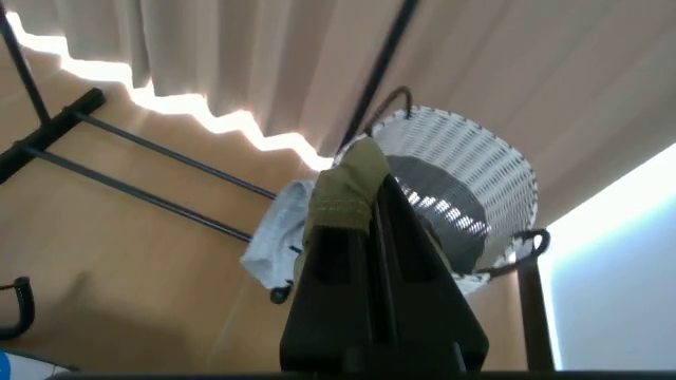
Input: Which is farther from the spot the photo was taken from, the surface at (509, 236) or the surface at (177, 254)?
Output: the surface at (177, 254)
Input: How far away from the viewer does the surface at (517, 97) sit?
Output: 0.896 meters
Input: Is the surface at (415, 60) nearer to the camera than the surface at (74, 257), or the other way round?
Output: the surface at (74, 257)
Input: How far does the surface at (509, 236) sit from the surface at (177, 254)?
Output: 0.690 meters
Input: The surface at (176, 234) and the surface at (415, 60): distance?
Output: 0.711 meters
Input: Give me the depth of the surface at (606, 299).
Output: 0.792 meters
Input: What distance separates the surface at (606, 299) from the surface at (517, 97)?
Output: 0.525 meters
